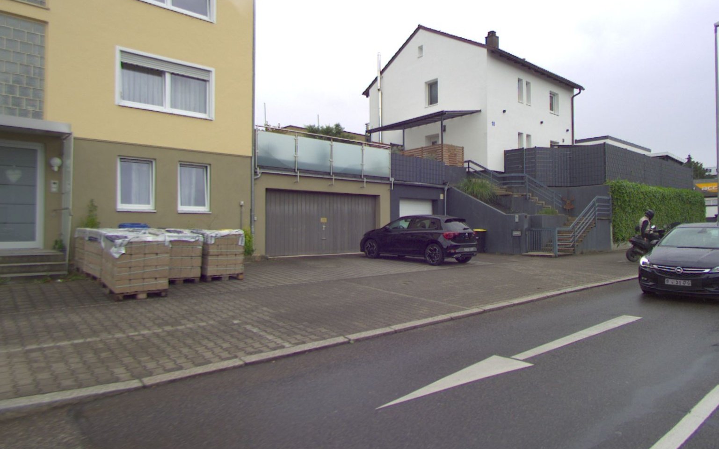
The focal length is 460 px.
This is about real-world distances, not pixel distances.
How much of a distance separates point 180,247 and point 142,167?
15.6 ft

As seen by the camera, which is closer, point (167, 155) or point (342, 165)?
point (167, 155)

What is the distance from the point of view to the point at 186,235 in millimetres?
9187

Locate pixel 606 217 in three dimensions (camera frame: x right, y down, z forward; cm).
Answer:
(1065, -32, 1962)

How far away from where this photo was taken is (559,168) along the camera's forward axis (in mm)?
21917

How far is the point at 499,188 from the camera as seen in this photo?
21143 millimetres

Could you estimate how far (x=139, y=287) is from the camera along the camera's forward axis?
7.86 metres

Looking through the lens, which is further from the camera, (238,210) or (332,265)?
(238,210)

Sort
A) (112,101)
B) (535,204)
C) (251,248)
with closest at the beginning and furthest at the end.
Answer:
(112,101)
(251,248)
(535,204)

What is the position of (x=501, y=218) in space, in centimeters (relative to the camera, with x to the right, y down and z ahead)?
(570, -22, 1842)

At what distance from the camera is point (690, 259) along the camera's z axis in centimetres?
836

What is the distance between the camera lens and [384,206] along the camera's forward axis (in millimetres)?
18049

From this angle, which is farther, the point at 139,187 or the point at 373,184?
the point at 373,184

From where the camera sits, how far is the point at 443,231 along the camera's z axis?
1330 cm

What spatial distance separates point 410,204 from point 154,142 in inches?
409

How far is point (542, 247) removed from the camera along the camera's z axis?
18.5 m

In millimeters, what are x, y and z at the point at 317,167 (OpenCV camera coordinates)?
(-1431, -1916, 16051)

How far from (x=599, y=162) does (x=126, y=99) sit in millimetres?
19150

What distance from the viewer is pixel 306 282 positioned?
9.72m

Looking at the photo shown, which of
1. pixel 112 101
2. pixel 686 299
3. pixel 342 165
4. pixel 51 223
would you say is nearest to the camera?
pixel 686 299

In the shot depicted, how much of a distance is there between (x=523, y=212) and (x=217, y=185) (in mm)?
11194

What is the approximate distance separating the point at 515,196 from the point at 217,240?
561 inches

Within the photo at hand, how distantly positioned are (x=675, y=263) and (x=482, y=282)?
11.8 ft
